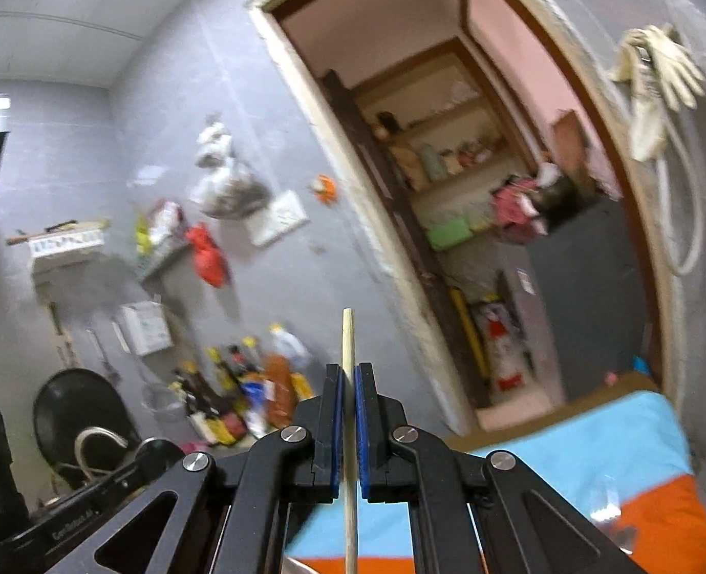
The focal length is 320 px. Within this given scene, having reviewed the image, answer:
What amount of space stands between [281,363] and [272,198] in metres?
0.431

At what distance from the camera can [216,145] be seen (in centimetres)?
72.1

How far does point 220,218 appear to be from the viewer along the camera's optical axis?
856 mm

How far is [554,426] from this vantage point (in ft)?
1.045

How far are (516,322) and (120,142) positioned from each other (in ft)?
7.048

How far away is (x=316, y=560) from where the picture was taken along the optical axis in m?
0.283

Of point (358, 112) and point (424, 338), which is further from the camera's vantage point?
point (358, 112)

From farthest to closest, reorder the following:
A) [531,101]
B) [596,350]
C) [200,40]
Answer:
[531,101]
[596,350]
[200,40]

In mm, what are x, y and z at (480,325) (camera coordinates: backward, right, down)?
(-1773, 769, 228)

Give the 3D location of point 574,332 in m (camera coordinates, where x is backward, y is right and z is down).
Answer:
(-0.944, 0.820, 0.165)

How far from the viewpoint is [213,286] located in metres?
0.845

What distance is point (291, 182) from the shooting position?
2.520ft

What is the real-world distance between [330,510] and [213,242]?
779 millimetres

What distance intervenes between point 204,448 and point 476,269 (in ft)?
5.667

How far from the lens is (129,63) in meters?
0.863

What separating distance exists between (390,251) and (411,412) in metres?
0.440

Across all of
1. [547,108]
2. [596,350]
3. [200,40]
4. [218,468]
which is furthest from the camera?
[547,108]

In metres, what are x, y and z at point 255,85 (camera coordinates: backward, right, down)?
(-0.733, -0.272, -0.575)

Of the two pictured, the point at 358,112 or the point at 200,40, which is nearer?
the point at 200,40

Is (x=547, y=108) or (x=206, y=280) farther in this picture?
(x=547, y=108)

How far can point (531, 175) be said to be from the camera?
1.593m

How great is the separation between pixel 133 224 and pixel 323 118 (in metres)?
0.798

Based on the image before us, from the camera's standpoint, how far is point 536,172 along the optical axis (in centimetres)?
156.7
